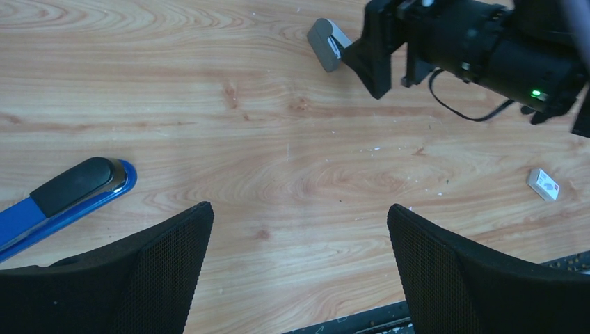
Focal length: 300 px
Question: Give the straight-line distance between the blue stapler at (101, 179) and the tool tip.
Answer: My estimate: 7.8 inches.

